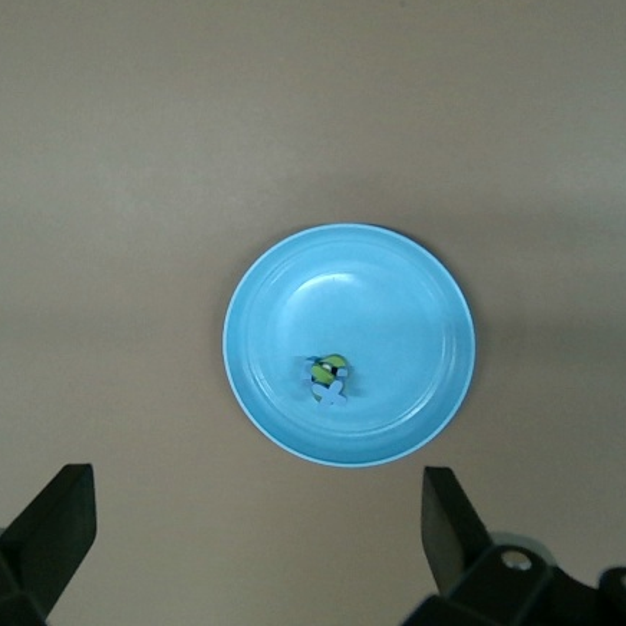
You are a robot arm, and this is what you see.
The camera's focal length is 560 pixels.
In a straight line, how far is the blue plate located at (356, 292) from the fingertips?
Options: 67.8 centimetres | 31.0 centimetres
31.0 centimetres
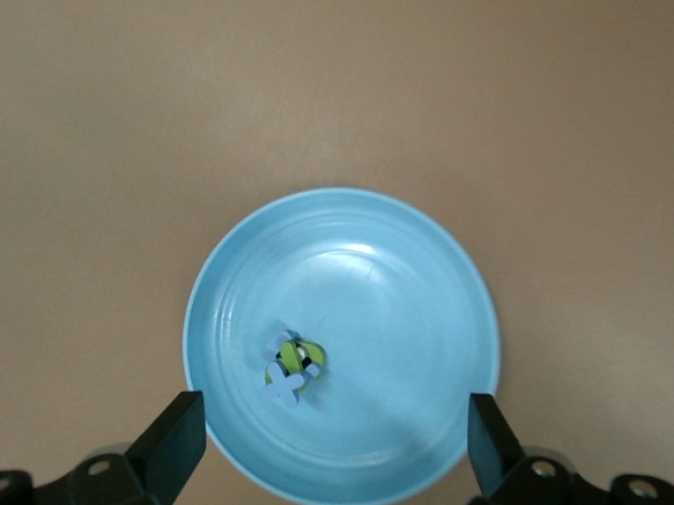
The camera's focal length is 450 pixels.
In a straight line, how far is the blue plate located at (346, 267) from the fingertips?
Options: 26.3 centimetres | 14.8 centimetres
14.8 centimetres
